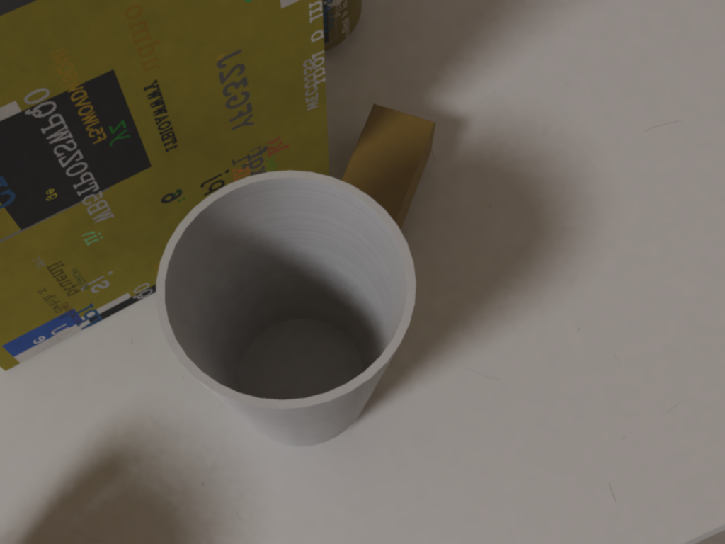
Please estimate how far the cup at (287,300) lies from the surface at (258,109).

around 93 mm

Please estimate how far the surface at (710,410) lies from the surface at (304,186).

around 217 mm

Please estimate how far the surface at (70,66) lies from the surface at (551,297).

around 247 mm

